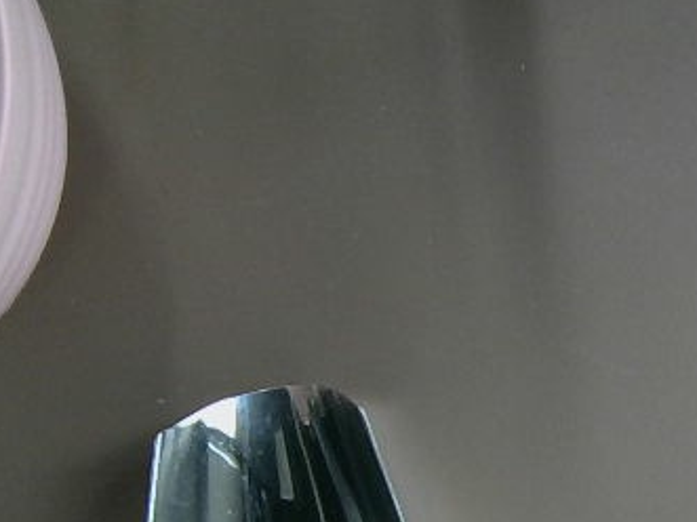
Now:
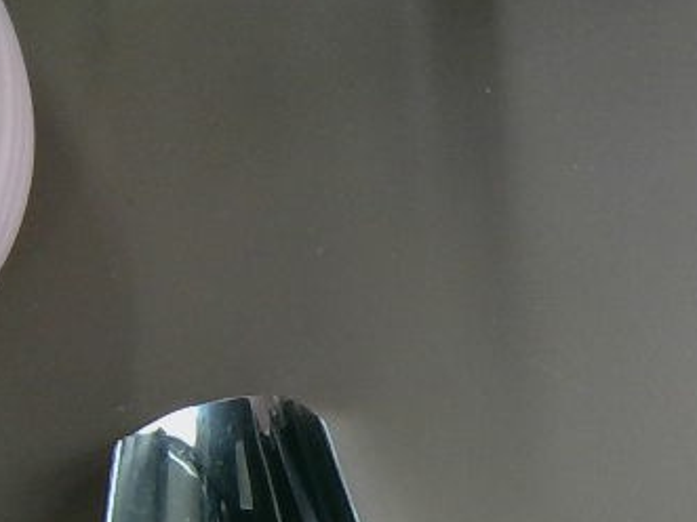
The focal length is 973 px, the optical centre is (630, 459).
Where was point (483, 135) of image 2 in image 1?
[518, 113]
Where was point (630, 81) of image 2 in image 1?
[668, 52]
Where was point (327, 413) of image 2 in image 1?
[366, 401]
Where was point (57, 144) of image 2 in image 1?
[91, 135]
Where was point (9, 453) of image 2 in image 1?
[51, 448]
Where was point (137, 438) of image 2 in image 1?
[178, 431]
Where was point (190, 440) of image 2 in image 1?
[230, 432]
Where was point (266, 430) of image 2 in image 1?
[306, 419]
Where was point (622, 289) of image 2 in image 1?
[663, 268]
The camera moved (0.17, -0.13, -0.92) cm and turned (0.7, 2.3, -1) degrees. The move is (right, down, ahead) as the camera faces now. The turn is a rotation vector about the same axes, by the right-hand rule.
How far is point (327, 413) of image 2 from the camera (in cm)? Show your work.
Match in image 1: (366, 401)
Lens distortion: small
With the camera's turn undone = (366, 401) rotated by (-0.7, -2.3, 1) degrees = (325, 407)
Shift in y = 407 − 413 = -6 px, too small to triangulate
Depth ≈ 35.1 cm
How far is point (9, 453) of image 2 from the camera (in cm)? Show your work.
Match in image 1: (51, 448)
Lens distortion: small
With the camera's turn undone = (51, 448) rotated by (-0.7, -2.3, 1) degrees = (-3, 449)
Shift in x = -3 − 9 = -12 px
Pixels from centre = -3 − 630 = -633 px
Depth = (focal length × move right − pixels from centre × move ahead) / shift = (973 × 0.17 − (-633) × (-0.92)) / (-12) = (165.41 − 582.36) / (-12) = -416.95 / (-12) = 34.7 cm
